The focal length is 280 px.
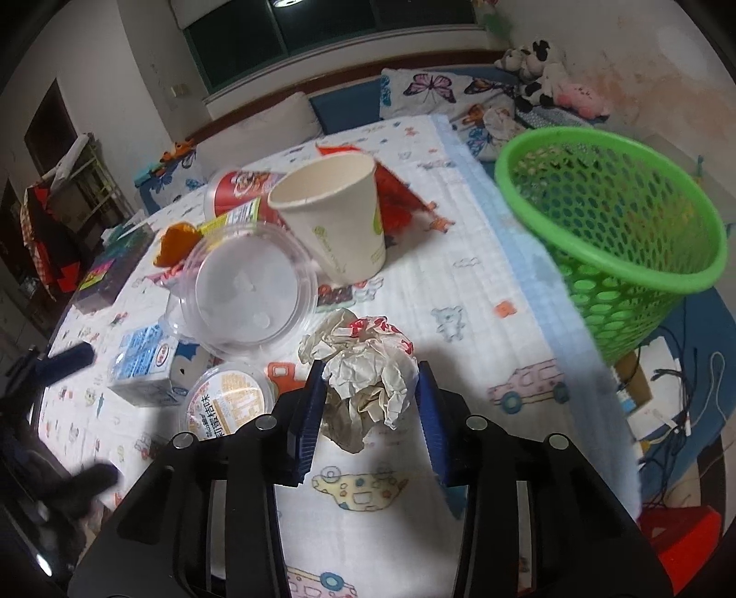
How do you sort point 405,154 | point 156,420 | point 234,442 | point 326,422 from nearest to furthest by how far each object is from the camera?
point 234,442
point 326,422
point 156,420
point 405,154

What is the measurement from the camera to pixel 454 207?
253 millimetres

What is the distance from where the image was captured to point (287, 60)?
1.36m

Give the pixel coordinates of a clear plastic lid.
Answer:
(249, 292)

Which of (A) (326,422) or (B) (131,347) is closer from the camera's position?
(A) (326,422)

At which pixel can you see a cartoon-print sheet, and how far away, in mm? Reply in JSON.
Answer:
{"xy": [465, 258], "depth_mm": 207}

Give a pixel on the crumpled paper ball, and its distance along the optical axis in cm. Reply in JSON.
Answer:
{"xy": [368, 368], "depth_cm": 11.2}

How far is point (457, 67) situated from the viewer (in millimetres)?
1028

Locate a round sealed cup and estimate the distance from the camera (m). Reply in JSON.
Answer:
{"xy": [226, 405], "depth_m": 0.135}

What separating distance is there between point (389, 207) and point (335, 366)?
0.576 feet

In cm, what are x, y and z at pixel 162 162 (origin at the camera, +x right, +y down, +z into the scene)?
(-122.0, -78.6, 118.1)

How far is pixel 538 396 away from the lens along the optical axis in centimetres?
12.7

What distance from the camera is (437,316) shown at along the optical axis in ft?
0.59

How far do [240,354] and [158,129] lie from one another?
180.9 centimetres

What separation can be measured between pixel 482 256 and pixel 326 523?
0.21m

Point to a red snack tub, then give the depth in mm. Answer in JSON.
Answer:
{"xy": [235, 189], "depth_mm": 260}

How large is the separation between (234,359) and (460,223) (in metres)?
0.22

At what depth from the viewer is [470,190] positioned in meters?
0.27

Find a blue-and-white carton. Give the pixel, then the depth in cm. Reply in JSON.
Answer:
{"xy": [143, 366], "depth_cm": 16.2}

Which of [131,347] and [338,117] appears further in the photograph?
[338,117]

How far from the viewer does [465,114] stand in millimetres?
930

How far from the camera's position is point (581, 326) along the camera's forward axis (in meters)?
0.14

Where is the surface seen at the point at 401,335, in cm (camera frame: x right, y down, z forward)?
(1.4, 1.7, 12.6)
